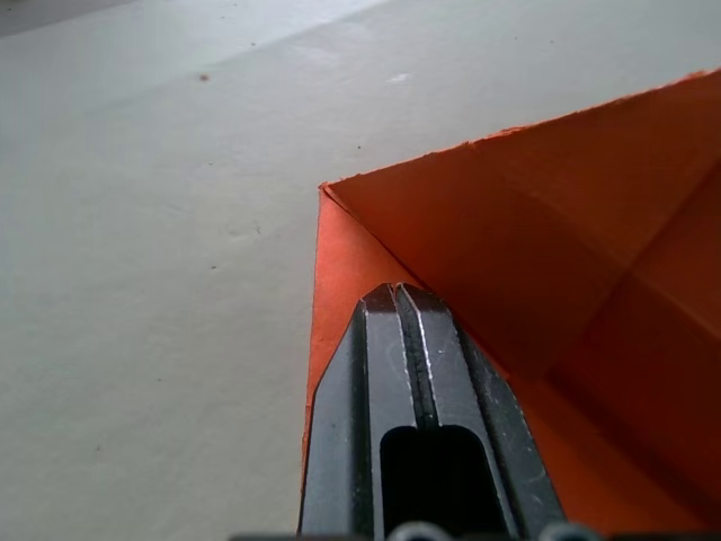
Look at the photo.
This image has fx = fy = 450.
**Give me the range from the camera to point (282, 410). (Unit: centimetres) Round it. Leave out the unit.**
9

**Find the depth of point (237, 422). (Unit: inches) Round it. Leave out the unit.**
3

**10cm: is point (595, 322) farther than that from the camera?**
No

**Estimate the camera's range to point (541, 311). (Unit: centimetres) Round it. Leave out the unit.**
8

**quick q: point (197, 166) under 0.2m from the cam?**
Yes

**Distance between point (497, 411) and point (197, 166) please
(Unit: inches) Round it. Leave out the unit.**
4

